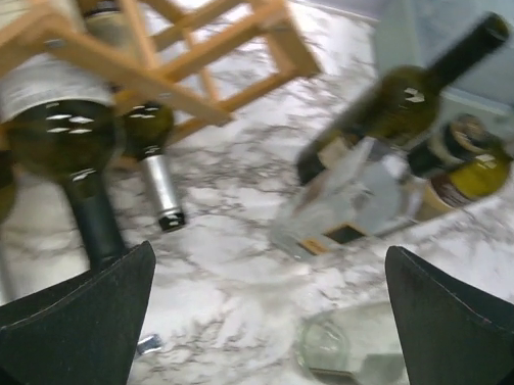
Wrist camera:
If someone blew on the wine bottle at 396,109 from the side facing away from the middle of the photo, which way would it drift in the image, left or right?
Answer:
Left.
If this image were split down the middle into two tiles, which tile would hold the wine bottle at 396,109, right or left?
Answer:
Right.
